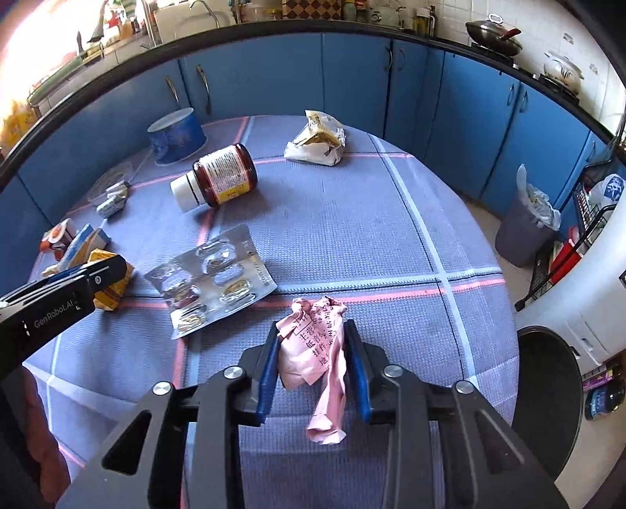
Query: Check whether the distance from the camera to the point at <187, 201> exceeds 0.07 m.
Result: yes
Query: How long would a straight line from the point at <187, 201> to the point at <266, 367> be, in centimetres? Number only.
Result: 14.9
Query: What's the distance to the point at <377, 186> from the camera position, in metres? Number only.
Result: 0.201
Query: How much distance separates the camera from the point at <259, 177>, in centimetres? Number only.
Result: 21.6
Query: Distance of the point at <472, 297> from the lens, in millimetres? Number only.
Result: 136
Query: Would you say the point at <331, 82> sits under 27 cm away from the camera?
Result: no
